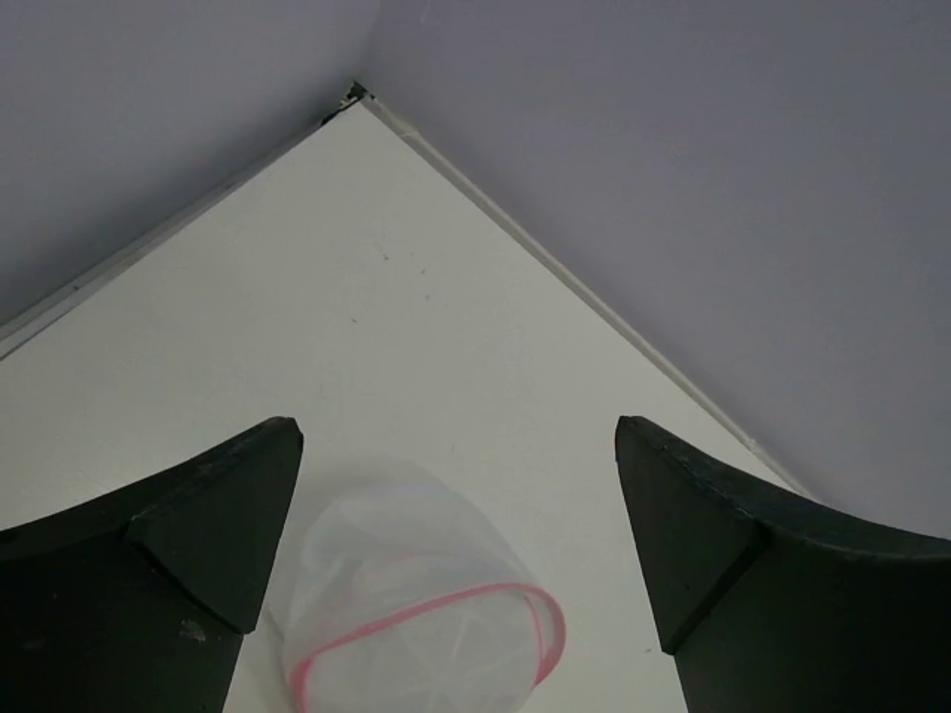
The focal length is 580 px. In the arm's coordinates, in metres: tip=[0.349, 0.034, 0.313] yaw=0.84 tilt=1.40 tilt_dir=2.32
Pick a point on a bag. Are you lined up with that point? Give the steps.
Bag: at (416, 609)
Spot straight below the gripper: (254, 577)
Error right in the picture ≈ 0.078 m
Error up in the picture ≈ -0.023 m
Picture right, in the arm's axes = (cos(yaw), sin(yaw)) = (cos(0.84), sin(0.84)) = (0.667, 0.745)
Picture up, in the arm's axes = (-sin(yaw), cos(yaw)) = (-0.745, 0.667)
Move = error right × picture right + error up × picture up = 0.078 × (0.667, 0.745) + (-0.023) × (-0.745, 0.667) = (0.069, 0.043) m
New position = tip + move = (0.349, 0.034) + (0.069, 0.043) = (0.418, 0.077) m
Length of the move = √(0.069² + 0.043²) = 0.081 m
Lined up (within 0.02 m)? 0.081 ≥ 0.02, so no
